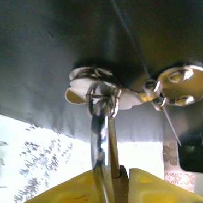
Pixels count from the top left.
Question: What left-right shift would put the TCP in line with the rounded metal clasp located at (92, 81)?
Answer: Left 0.8 cm.

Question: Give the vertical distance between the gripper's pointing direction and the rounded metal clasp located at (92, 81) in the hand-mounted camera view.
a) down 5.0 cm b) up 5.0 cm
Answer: b

